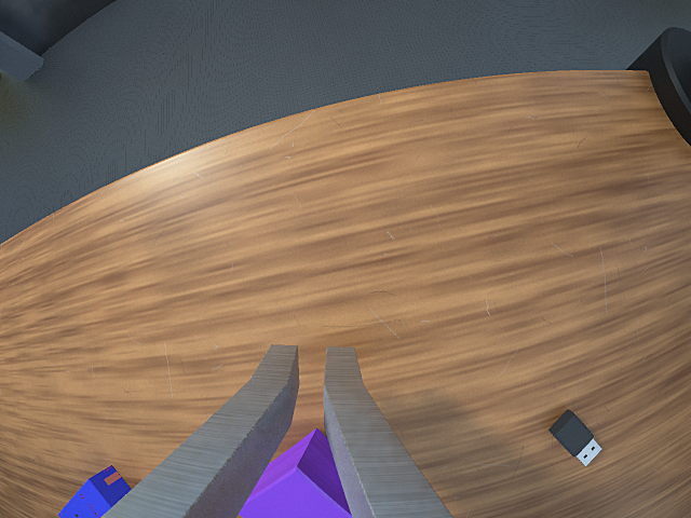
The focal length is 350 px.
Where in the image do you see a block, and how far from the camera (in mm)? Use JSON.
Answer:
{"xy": [299, 485], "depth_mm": 104}

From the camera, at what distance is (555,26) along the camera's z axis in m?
0.764

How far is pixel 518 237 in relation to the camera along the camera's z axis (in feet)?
0.450

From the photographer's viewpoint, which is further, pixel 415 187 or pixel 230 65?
pixel 230 65

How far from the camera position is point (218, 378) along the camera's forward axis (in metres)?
0.150

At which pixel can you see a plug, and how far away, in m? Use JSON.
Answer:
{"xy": [576, 437], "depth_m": 0.119}

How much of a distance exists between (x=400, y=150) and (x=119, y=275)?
0.522ft

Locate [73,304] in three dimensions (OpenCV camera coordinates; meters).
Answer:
(-0.167, 0.028, 0.165)

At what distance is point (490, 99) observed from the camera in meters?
0.142

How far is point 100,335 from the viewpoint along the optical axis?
161mm

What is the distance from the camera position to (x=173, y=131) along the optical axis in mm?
888

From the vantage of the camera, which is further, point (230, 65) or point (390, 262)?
point (230, 65)

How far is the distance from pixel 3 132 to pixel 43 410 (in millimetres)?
1934

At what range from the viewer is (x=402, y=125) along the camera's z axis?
0.147m

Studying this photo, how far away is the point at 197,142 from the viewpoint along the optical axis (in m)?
0.873

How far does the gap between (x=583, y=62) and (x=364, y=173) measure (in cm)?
108.3

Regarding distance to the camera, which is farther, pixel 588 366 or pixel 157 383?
pixel 157 383

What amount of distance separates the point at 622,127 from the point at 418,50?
0.846 meters

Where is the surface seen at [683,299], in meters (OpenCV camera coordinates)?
(0.183, 0.022, 0.122)
